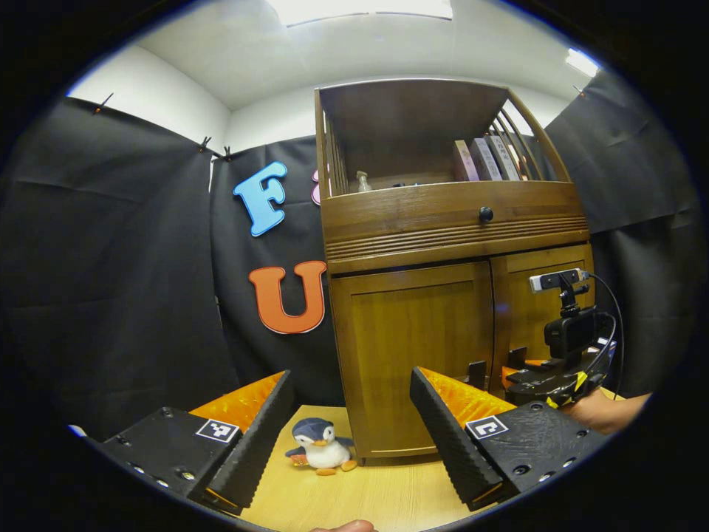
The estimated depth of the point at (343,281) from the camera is 0.37m.
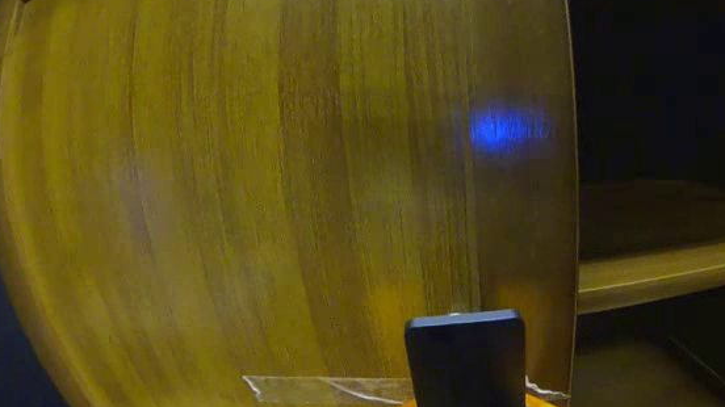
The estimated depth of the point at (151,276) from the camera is 0.15m.
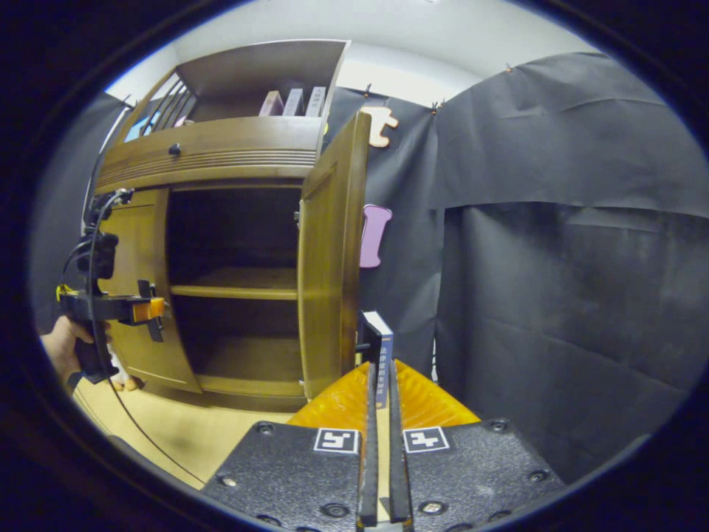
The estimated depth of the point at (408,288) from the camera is 1.10m.
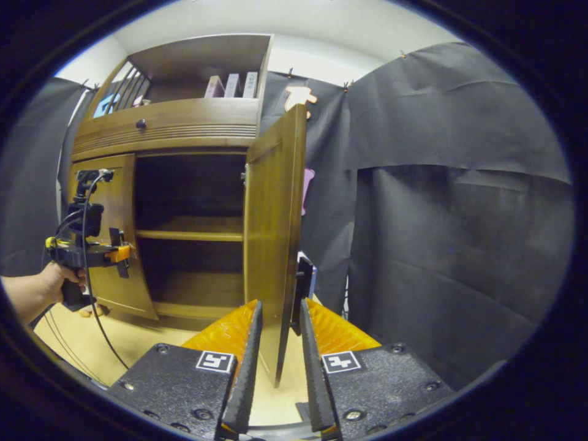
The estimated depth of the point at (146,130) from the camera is 0.33m.
